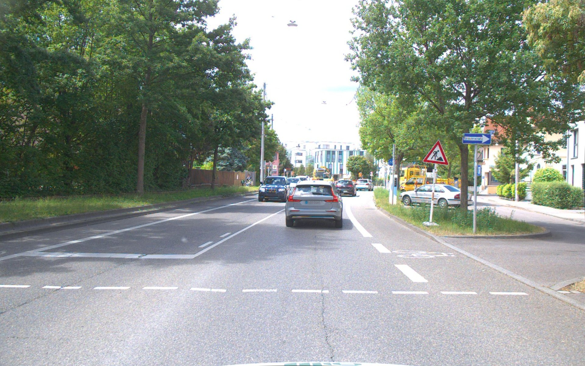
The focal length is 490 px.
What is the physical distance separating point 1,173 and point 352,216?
15.3 meters

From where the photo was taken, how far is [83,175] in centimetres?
2601

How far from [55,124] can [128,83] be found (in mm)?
4106

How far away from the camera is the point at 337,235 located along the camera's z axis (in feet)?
45.0

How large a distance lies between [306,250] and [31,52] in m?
11.3

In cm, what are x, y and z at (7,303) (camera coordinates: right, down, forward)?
(-356, 144, 603)

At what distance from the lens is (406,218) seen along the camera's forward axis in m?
18.1

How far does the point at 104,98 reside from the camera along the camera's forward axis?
28.1 m

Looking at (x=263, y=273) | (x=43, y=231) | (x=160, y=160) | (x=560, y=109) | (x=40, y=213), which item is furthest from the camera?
(x=160, y=160)

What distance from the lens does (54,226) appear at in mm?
13881

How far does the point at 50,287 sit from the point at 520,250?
31.3 ft

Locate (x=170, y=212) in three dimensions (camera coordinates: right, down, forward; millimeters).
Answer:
(-5524, 1360, 21434)

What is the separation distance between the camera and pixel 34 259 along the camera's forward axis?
30.0 ft

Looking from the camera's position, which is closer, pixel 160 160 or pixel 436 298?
pixel 436 298

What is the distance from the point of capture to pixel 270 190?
32.6 m

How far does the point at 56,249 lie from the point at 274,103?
2731 cm

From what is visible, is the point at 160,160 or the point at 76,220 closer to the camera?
the point at 76,220

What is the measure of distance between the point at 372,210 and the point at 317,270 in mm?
16503

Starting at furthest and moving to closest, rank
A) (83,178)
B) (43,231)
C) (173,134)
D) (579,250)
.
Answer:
(173,134), (83,178), (43,231), (579,250)

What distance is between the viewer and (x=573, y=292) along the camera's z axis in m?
6.81

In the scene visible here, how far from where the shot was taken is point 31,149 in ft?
73.5

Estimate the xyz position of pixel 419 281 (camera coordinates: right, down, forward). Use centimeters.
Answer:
(189, 150, 763)

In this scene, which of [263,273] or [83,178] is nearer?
[263,273]
